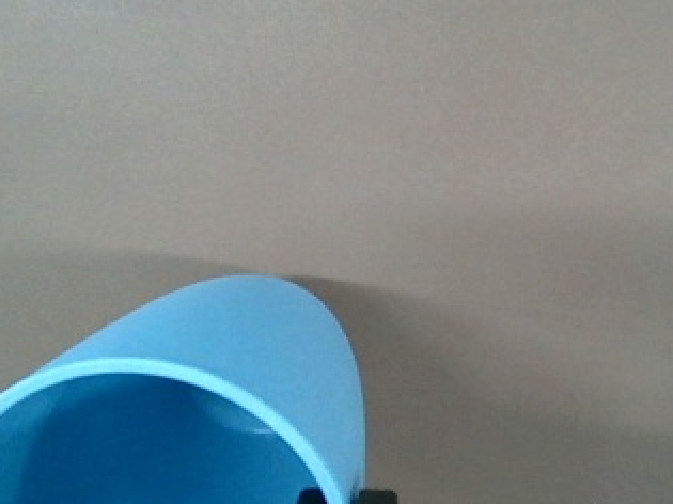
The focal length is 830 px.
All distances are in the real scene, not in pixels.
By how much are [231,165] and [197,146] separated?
0.012m

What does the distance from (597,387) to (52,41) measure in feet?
0.660

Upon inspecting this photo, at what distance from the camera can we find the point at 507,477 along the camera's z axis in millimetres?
268

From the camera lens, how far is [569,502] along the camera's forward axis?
0.877ft

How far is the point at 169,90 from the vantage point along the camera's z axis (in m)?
0.258

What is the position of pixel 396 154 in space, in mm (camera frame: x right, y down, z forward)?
(19, -30, 252)

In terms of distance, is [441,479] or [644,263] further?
[441,479]

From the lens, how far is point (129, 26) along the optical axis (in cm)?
25.6

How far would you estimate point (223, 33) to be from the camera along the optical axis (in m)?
0.252

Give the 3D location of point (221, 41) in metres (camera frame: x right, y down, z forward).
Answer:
(-0.034, -0.064, 0.253)

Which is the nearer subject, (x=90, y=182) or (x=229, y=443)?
(x=229, y=443)

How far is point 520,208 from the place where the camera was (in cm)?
25.1

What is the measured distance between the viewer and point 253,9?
250 mm

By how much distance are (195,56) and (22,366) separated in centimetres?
11.8

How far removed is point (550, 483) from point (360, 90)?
14.1 cm

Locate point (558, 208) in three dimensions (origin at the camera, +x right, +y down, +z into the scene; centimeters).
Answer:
(6.8, -1.3, 24.9)

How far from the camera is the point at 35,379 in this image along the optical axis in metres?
0.146

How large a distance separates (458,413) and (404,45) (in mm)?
117

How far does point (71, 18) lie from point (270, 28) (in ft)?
0.201

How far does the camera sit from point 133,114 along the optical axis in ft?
0.856

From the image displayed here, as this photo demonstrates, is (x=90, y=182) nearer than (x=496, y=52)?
No
